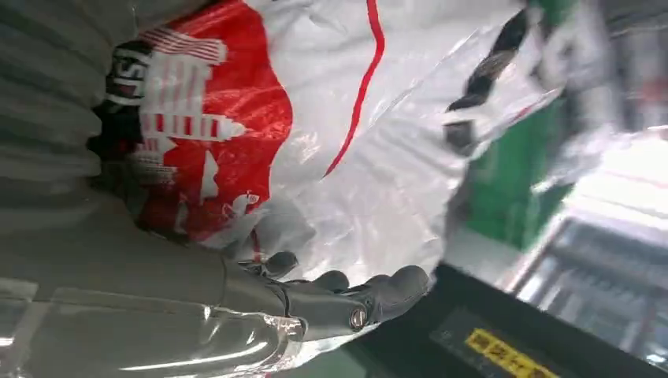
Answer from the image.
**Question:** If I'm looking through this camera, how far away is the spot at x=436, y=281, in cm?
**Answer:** 37.9 centimeters.

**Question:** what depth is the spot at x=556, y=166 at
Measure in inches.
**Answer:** It's 16.7 inches away.

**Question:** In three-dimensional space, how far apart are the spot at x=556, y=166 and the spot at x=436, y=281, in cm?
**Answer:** The distance is about 21.7 centimeters.

